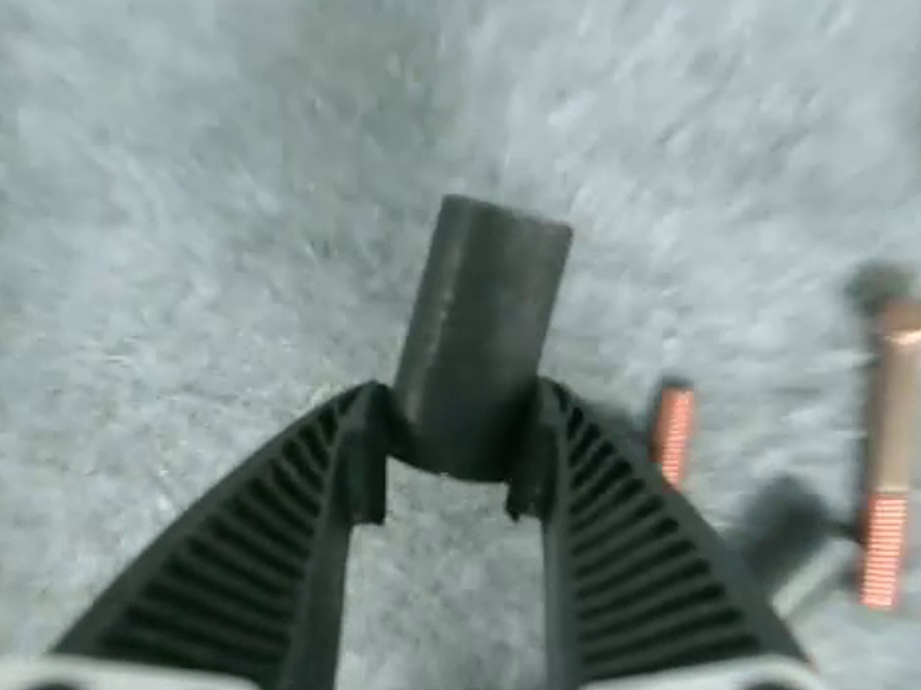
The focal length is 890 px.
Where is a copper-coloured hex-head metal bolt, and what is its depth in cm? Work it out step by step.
Location: (910, 321)
Opposite edges: (891, 607), (910, 299)
Size in pixels = √((910 − 891)² + (607 − 299)²) = 309 px
Physical size ≈ 7.2 cm
Distance from the camera = focal length × physical size ÷ size in pixels = 890 × 7.2 ÷ 309 = 20.7 cm
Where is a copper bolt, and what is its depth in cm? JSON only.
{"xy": [676, 410], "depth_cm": 22.2}
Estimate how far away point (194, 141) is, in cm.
27.4
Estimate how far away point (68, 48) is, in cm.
28.9
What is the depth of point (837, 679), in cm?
21.7
